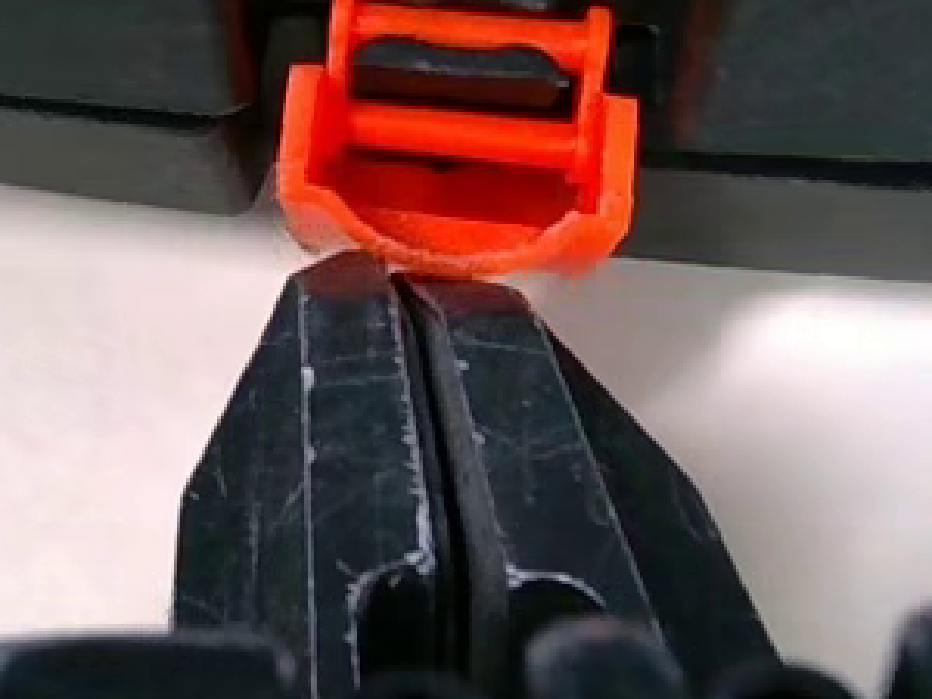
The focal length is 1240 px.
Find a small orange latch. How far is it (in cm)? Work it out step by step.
Position in the image: (448, 135)
Opposite edges: (280, 118), (638, 153)
Apparent size = sqrt((638 - 280)**2 + (153 - 118)**2) = 360 px
Physical size ~ 3.0 cm
Depth = focal length * physical size / apparent size = 1240 * 3.0 / 360 = 10.3 cm
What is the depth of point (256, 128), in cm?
12.1
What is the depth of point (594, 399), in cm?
8.9
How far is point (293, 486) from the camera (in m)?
0.074
